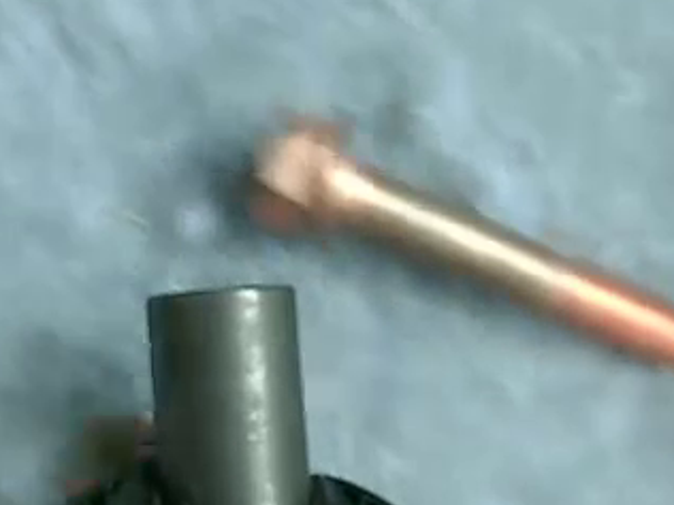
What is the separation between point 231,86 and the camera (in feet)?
0.45

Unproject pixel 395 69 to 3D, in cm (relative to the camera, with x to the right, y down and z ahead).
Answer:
(0.8, -2.6, 13.9)

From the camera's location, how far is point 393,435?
0.14m

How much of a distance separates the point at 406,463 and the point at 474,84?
0.06 meters

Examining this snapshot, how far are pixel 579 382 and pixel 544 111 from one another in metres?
0.04

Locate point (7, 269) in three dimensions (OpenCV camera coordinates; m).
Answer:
(-0.048, 0.002, 0.137)

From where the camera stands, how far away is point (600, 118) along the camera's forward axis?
0.468 ft

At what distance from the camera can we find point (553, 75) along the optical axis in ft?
0.46

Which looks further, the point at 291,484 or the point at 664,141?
the point at 664,141

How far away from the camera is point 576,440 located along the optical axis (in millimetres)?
148

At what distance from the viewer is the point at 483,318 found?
5.69 inches

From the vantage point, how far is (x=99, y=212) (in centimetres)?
13.7

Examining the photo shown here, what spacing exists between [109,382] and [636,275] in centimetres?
8.0

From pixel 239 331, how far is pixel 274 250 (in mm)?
28

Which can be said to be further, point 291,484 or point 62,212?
point 62,212

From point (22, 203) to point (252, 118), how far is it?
0.04 metres

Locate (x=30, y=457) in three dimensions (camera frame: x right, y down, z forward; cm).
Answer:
(-4.6, 3.1, 14.0)

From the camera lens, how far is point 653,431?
149mm

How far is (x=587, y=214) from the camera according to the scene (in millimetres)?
144

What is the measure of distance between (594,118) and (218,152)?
5.5 cm
